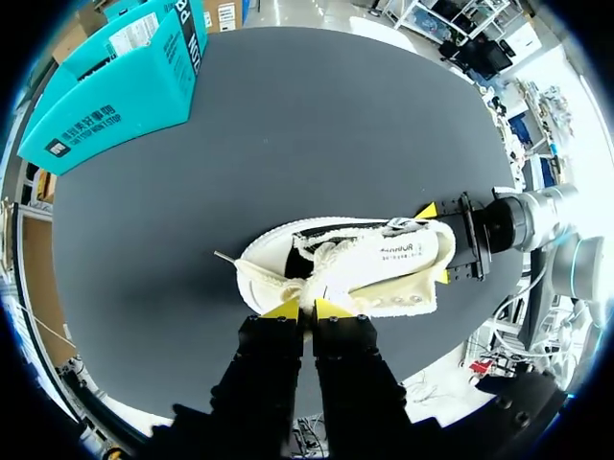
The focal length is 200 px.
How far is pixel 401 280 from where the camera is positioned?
0.683ft

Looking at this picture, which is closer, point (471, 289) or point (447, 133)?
point (471, 289)

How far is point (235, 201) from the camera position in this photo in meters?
0.217

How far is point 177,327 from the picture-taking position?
0.185 meters

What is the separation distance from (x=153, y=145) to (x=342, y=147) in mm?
263

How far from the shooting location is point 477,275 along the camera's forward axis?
0.213m

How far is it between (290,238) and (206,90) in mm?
253

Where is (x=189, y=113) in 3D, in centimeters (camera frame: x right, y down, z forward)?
(-16.6, -15.5, 21.4)

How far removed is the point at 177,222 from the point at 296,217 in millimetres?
142

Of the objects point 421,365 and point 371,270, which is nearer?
point 371,270

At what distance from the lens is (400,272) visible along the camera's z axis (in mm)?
219

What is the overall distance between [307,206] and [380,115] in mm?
194

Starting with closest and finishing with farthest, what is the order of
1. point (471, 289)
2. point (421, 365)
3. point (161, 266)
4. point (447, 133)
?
point (161, 266), point (421, 365), point (471, 289), point (447, 133)

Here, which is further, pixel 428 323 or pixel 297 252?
pixel 428 323

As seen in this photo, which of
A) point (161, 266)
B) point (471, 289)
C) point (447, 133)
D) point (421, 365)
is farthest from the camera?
point (447, 133)

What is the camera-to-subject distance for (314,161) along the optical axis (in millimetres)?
241

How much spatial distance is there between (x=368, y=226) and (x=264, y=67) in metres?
0.291

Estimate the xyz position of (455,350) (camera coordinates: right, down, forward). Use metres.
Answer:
(1.296, 1.109, 1.182)

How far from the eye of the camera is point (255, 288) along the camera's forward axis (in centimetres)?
16.7

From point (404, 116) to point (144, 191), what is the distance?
0.411 meters

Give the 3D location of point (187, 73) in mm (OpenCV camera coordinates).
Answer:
(-163, -205, 177)

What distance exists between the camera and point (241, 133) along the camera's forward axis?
22.7 cm

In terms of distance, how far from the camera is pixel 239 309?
0.205m
